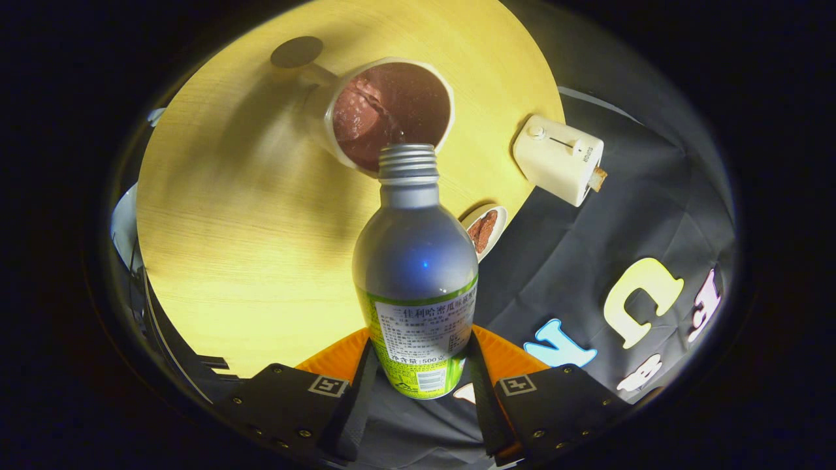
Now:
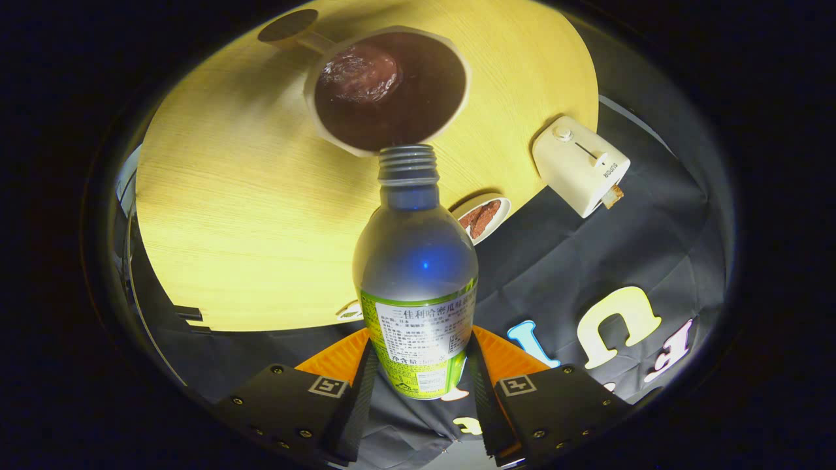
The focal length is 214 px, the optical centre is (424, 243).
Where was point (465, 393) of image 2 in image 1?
hidden
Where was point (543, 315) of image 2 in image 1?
[566, 310]
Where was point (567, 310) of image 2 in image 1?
[588, 299]
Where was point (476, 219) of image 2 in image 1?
[478, 232]
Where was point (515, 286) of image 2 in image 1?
[532, 289]
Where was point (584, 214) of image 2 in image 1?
[576, 203]
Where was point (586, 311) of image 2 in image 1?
[607, 295]
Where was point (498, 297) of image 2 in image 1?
[517, 304]
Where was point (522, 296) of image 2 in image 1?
[540, 297]
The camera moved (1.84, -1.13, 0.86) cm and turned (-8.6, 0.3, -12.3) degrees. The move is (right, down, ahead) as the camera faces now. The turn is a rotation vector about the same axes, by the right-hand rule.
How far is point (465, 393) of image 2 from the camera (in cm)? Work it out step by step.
Match in image 1: hidden, so can't triangulate
Estimated depth ≈ 67.3 cm
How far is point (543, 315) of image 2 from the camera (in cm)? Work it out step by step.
Match in image 1: (566, 310)
Lens distortion: too large to triangulate
Estimated depth ≈ 58.1 cm
